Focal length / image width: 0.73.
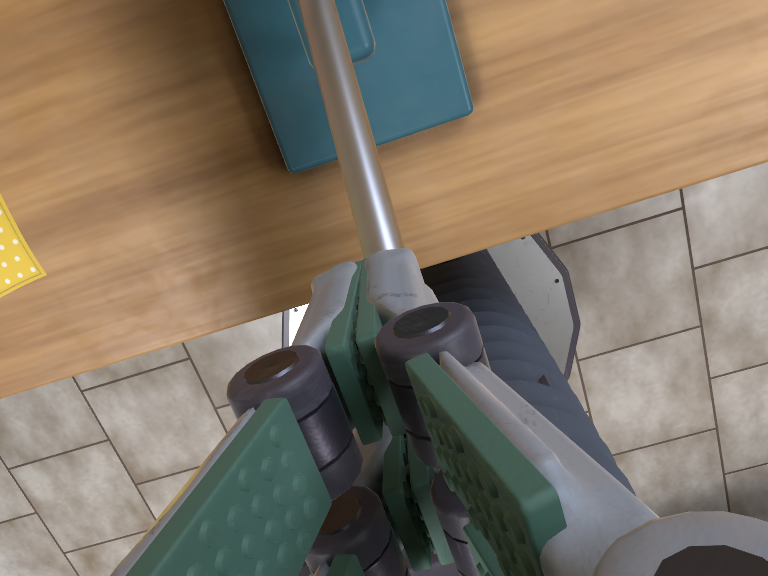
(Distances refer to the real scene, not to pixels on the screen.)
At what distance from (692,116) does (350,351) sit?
48.7cm

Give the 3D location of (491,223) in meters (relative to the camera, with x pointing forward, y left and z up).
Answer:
(0.505, -0.096, 0.058)

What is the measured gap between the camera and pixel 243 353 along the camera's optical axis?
1.42 m

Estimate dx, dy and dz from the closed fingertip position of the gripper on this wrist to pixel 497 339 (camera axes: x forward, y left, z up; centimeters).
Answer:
(46.4, -11.6, -3.3)

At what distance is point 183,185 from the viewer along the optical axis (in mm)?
495

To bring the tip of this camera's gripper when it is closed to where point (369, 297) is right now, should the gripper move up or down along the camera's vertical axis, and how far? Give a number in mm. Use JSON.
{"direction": "up", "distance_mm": 19}

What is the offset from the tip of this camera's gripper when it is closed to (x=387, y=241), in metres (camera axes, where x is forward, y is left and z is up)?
(0.076, 0.001, 0.038)

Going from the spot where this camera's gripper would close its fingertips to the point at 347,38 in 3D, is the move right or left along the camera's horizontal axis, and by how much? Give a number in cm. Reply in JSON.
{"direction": "left", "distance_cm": 2.3}

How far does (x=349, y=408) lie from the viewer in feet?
0.31

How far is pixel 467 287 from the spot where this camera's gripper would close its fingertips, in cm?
62.5

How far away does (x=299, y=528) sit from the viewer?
78 mm

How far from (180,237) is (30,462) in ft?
4.53

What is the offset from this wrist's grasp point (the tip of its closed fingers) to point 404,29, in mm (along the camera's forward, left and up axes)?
(301, -13, 217)

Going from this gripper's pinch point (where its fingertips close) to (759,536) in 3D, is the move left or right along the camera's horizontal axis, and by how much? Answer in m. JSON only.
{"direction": "right", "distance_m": 0.022}

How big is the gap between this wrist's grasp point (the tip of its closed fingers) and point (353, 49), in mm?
247

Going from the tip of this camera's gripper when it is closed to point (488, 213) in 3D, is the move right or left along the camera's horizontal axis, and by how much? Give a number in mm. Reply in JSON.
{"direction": "right", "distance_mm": 90}

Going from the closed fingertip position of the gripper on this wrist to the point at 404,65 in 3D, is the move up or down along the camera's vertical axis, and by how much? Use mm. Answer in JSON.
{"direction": "up", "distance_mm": 193}

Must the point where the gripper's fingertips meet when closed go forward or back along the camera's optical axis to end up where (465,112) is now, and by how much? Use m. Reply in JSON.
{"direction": "forward", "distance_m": 0.322}

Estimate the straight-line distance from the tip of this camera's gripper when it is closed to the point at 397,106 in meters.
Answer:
0.36

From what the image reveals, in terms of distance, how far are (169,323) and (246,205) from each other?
141 mm
